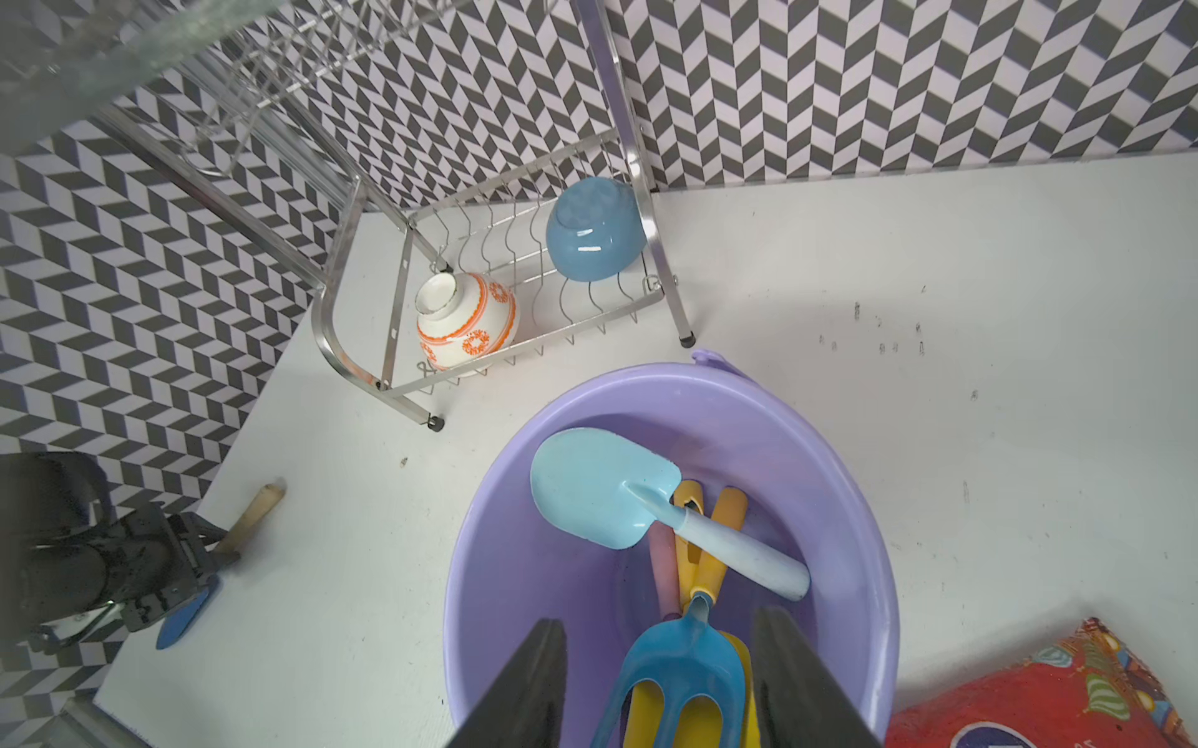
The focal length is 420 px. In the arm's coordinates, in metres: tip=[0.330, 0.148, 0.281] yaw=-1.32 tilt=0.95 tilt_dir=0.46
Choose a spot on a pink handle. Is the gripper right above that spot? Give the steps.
Pink handle: pixel (664, 570)
Going straight down, the gripper lands at: (732, 619)
Offset right in the picture ≈ -0.043 m
Offset up in the picture ≈ 0.031 m
Picture right, in the arm's axes = (cos(yaw), sin(yaw)) = (cos(-1.32), sin(-1.32)) = (0.248, -0.969)
Picture up, in the arm's axes = (-sin(yaw), cos(yaw)) = (0.969, 0.248)
Move = offset right · picture right + offset up · picture up = -0.043 · (0.248, -0.969) + 0.031 · (0.969, 0.248) = (0.019, 0.049) m
Target = tip + move = (0.330, 0.148) + (0.019, 0.049) = (0.349, 0.197) m
Distance to move = √(0.019² + 0.049²) = 0.053 m
Lined up (within 0.02 m)? 0.053 ≥ 0.02, so no
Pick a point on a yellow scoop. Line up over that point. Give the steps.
Yellow scoop: pixel (649, 710)
Going straight down, the gripper lands at: (732, 619)
Offset right in the picture ≈ -0.040 m
Offset up in the picture ≈ -0.040 m
Picture right, in the arm's axes = (cos(yaw), sin(yaw)) = (cos(-1.32), sin(-1.32)) = (0.248, -0.969)
Picture up, in the arm's axes = (-sin(yaw), cos(yaw)) = (0.969, 0.248)
Move = offset right · picture right + offset up · picture up = -0.040 · (0.248, -0.969) + (-0.040) · (0.969, 0.248) = (-0.049, 0.029) m
Target = tip + move = (0.330, 0.148) + (-0.049, 0.029) = (0.281, 0.177) m
Distance to move = √((-0.049)² + 0.029²) = 0.057 m
Lined up already (within 0.02 m)? 0.057 ≥ 0.02, so no
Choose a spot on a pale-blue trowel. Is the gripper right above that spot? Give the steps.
Pale-blue trowel: pixel (597, 485)
Going straight down, the gripper lands at: (732, 619)
Offset right in the picture ≈ -0.065 m
Offset up in the picture ≈ 0.070 m
Picture right, in the arm's axes = (cos(yaw), sin(yaw)) = (cos(-1.32), sin(-1.32)) = (0.248, -0.969)
Picture up, in the arm's axes = (-sin(yaw), cos(yaw)) = (0.969, 0.248)
Move = offset right · picture right + offset up · picture up = -0.065 · (0.248, -0.969) + 0.070 · (0.969, 0.248) = (0.052, 0.080) m
Target = tip + move = (0.330, 0.148) + (0.052, 0.080) = (0.382, 0.228) m
Distance to move = √(0.052² + 0.080²) = 0.095 m
Lined up (within 0.02 m)? 0.095 ≥ 0.02, so no
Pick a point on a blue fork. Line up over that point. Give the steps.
Blue fork: pixel (679, 655)
Going straight down, the gripper lands at: (732, 619)
Offset right in the picture ≈ -0.024 m
Offset up in the picture ≈ -0.017 m
Picture right, in the arm's axes = (cos(yaw), sin(yaw)) = (cos(-1.32), sin(-1.32)) = (0.248, -0.969)
Picture up, in the arm's axes = (-sin(yaw), cos(yaw)) = (0.969, 0.248)
Move = offset right · picture right + offset up · picture up = -0.024 · (0.248, -0.969) + (-0.017) · (0.969, 0.248) = (-0.022, 0.019) m
Target = tip + move = (0.330, 0.148) + (-0.022, 0.019) = (0.308, 0.167) m
Distance to move = √((-0.022)² + 0.019²) = 0.029 m
Lined up already (within 0.02 m)? 0.029 ≥ 0.02, so no
